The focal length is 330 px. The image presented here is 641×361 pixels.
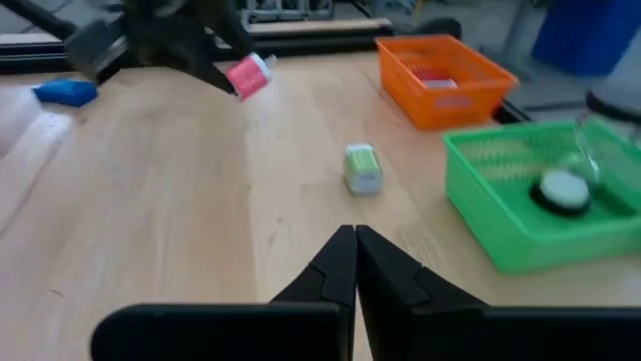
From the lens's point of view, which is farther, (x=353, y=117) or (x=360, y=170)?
(x=353, y=117)

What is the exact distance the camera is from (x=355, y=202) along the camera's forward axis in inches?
11.30

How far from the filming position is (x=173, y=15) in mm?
254

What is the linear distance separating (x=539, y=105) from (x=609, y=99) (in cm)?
234.4

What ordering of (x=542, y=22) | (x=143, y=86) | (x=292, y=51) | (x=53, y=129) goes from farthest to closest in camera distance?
1. (x=542, y=22)
2. (x=292, y=51)
3. (x=143, y=86)
4. (x=53, y=129)

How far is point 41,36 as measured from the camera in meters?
0.539

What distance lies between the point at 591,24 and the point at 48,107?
10.336ft

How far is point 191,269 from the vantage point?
23.3cm

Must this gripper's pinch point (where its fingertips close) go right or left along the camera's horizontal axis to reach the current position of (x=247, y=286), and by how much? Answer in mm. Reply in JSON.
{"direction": "left", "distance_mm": 62}

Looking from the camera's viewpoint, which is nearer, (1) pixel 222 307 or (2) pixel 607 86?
(1) pixel 222 307

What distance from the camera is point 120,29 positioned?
231 mm

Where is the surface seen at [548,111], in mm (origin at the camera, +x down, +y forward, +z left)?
(-459, 2091, -1471)

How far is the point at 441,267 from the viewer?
0.779 ft

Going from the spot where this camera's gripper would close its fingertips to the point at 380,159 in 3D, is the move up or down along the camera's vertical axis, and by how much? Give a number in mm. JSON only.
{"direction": "up", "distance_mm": 41}

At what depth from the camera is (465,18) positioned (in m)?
3.312

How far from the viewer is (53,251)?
0.241 meters

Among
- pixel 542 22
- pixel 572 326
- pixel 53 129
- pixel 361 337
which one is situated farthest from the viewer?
pixel 542 22

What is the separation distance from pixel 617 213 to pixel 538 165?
2.72 inches

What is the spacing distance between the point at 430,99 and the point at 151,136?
0.305m

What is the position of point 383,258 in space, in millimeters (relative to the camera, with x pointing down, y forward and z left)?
(18, 79, -15)

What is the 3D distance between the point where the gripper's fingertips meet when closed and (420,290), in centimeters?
4.7

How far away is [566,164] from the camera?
27.3 centimetres

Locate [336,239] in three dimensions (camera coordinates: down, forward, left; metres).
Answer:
(0.016, 0.093, -0.004)

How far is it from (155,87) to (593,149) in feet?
1.618

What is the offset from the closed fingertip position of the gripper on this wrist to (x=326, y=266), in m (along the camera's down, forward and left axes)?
(0.001, -0.035, 0.010)

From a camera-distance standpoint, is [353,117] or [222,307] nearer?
[222,307]

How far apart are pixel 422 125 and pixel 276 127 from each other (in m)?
0.166
